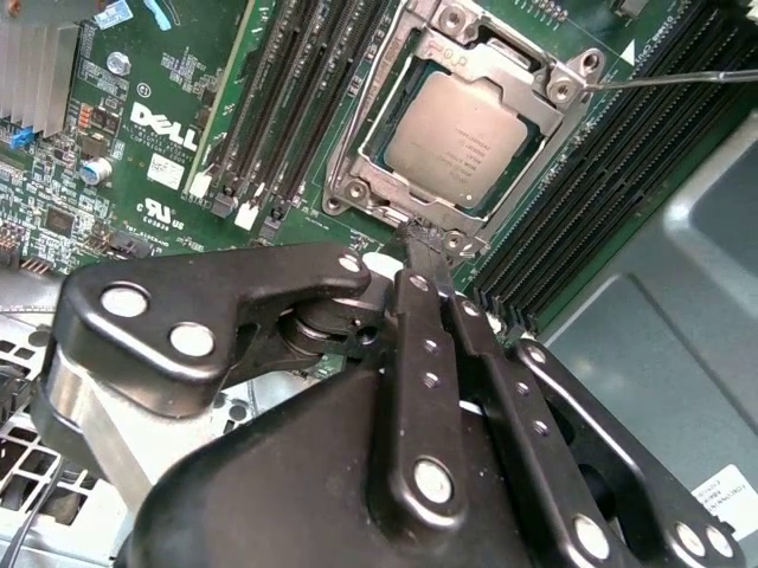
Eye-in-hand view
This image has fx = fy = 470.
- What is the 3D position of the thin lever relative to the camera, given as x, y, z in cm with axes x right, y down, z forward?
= (8.3, -5.6, 13.0)
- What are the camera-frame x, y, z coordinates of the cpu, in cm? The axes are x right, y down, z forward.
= (2.9, -4.9, 17.3)
